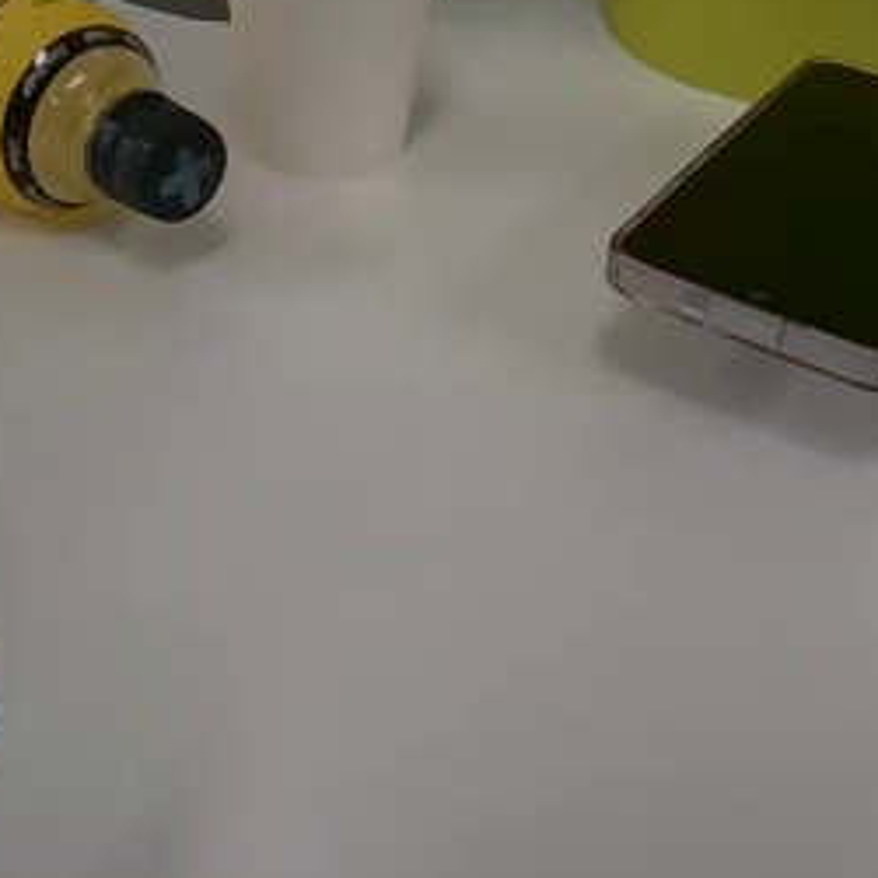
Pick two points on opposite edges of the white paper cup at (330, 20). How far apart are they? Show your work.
Physical span ≈ 5.8 cm
Endpoints: (232, 20), (425, 20)
Apparent span = 425 - 232 = 193 px
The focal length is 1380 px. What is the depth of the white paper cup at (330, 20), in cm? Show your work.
Distance from the camera = focal length * physical span / apparent span = 1380 * 5.8 / 193 = 41.5 cm
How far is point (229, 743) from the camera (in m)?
0.250
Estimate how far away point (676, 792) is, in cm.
24.9
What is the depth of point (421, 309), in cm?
37.7
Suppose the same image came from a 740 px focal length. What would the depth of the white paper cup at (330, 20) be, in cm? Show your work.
Distance from the camera = focal length * physical span / apparent span = 740 * 5.8 / 193 = 22.2 cm
